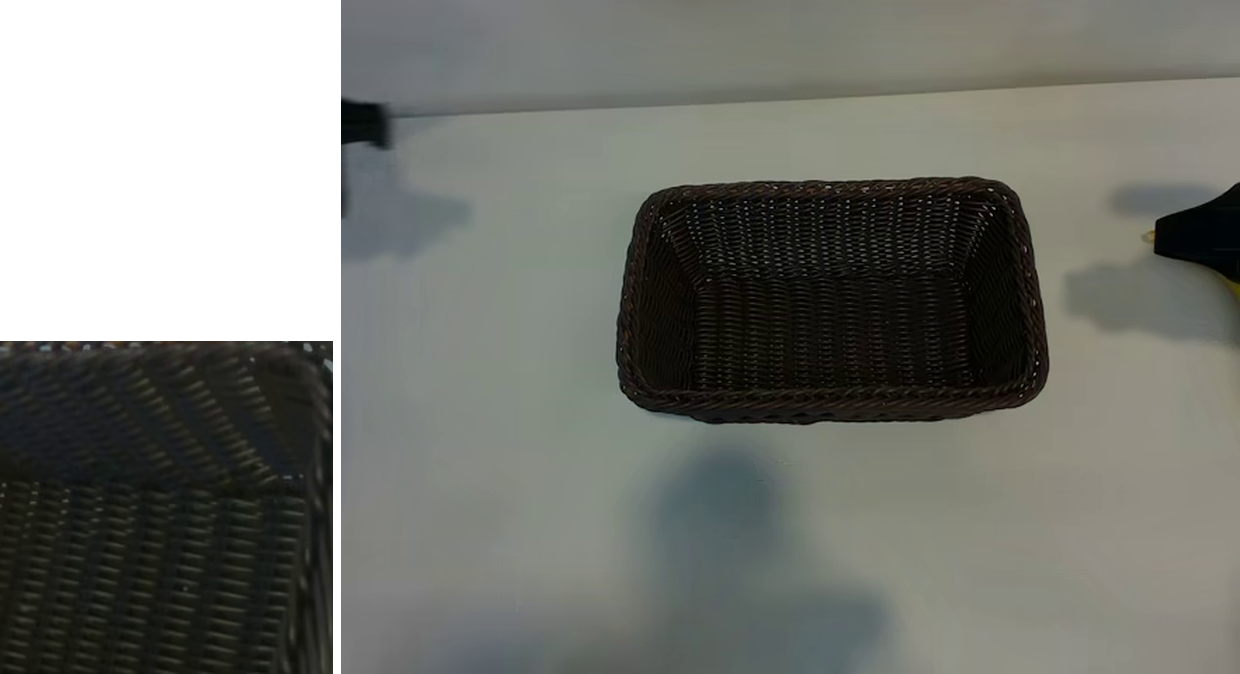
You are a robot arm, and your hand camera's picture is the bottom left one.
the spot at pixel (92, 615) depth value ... 36.8cm
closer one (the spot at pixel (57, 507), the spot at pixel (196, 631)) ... the spot at pixel (196, 631)
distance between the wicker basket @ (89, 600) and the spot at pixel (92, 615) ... 0.9cm
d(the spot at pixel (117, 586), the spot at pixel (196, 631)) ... 5.2cm
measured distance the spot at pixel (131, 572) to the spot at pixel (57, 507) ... 6.4cm
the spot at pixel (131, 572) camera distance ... 36.6cm
